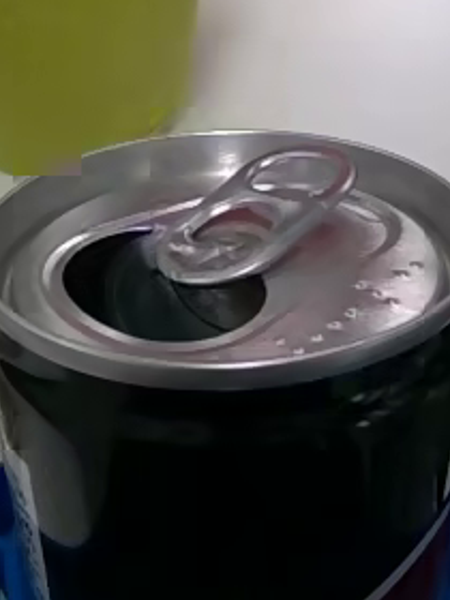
> How far is the spot at pixel (46, 116) from where the picture was taken?
A: 197 millimeters B: 451 millimeters C: 298 millimeters
B
> How far back from the lens is the spot at pixel (271, 129)?
A: 832 millimeters B: 1281 millimeters C: 1974 millimeters D: 540 millimeters
D
> Depth reading at the spot at pixel (88, 101)?
A: 211 millimeters B: 446 millimeters
B
> Who's closer to the camera, the spot at pixel (37, 101) or the spot at pixel (448, 159)?
A: the spot at pixel (448, 159) B: the spot at pixel (37, 101)
B
> Measure how far the spot at pixel (401, 69) and the spot at pixel (448, 159) are from each other.
A: 78 millimeters B: 37 millimeters C: 18 millimeters D: 165 millimeters
A
> what is distance of the spot at pixel (401, 69) to the camera
A: 275 millimeters B: 566 millimeters C: 395 millimeters
B
> The spot at pixel (418, 50) is how far from the camera?
A: 1660 millimeters B: 338 millimeters C: 575 millimeters D: 977 millimeters
C
